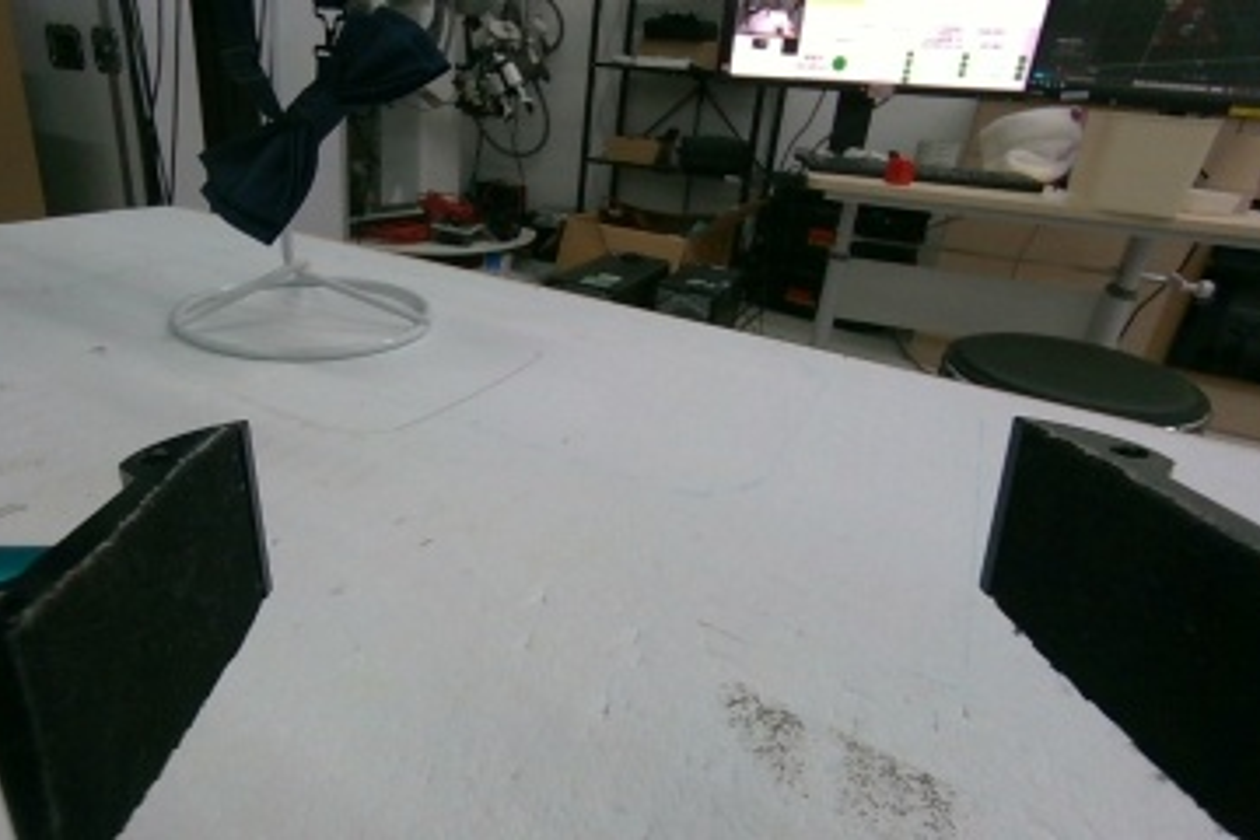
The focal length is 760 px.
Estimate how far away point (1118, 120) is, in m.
1.162
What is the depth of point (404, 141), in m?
3.078
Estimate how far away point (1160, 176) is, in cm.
117.1
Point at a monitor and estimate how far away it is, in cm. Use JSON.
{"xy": [936, 43], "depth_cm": 148.4}
